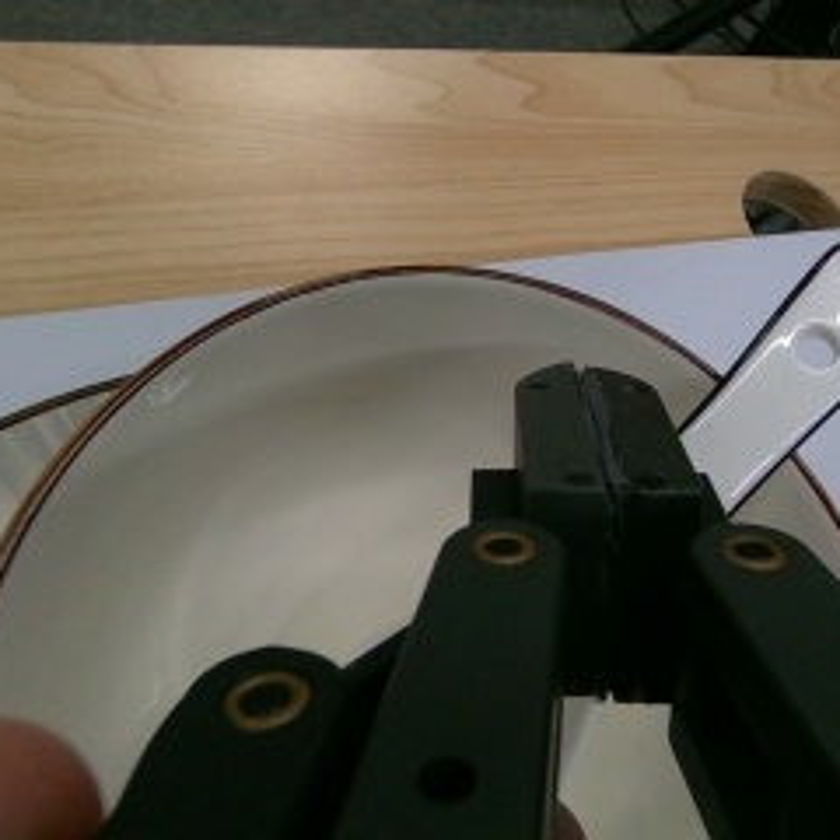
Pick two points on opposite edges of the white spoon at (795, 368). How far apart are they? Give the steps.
Actual size ≈ 1.3 cm
Opposite edges: (761, 334), (835, 408)
Size in pixels = √((835 − 761)² + (408 − 334)²) = 105 px
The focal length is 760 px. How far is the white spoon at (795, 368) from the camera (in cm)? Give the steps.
Depth = focal length × actual size / size in pixels = 760 × 1.3 / 105 = 9.4 cm
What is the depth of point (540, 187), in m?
0.254
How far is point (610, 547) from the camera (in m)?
0.079
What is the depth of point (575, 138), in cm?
26.9
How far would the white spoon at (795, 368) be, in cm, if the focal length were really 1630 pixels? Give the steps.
Depth = focal length × actual size / size in pixels = 1630 × 1.3 / 105 = 20.2 cm
